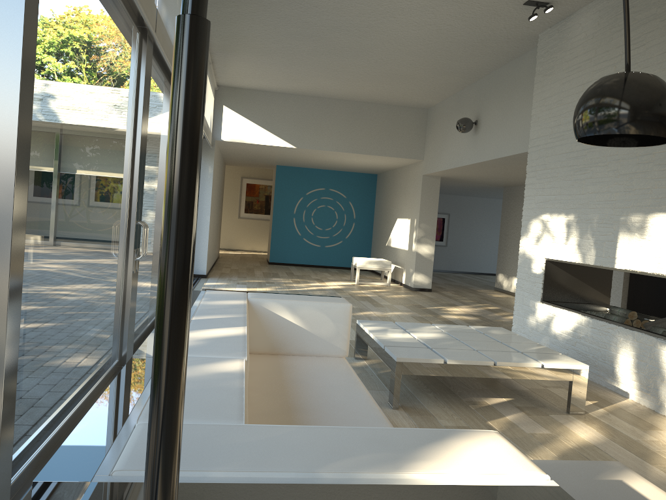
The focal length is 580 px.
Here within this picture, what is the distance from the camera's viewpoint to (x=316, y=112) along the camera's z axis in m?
9.34

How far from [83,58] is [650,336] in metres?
3.72

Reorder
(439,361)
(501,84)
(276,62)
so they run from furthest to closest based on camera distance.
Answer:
(276,62) → (501,84) → (439,361)

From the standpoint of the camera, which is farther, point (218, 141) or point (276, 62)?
point (218, 141)

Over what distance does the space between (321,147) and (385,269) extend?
8.02ft

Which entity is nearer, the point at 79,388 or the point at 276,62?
the point at 79,388

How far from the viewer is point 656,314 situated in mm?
7482

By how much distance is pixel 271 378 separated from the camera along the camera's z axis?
249cm

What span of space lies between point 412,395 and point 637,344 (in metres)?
1.63

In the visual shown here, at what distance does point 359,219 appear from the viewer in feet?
42.8

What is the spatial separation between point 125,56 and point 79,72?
33.1 inches

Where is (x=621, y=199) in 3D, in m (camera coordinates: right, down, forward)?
(2.12, -0.37, 4.26)

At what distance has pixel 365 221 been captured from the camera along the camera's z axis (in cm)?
1307

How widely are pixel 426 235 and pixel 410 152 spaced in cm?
142

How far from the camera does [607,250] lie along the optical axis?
436 cm

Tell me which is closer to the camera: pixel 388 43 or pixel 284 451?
pixel 284 451

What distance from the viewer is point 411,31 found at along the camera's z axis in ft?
19.2

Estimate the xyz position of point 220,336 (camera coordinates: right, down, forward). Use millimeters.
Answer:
(-378, 289, 1941)

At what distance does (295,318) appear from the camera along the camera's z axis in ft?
9.61

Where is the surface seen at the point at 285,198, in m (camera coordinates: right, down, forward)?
(-1.05, -1.15, 12.77)

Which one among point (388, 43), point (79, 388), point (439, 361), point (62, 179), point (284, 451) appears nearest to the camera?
point (284, 451)

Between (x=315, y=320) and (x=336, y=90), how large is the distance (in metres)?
6.45

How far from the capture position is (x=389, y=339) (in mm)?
3877
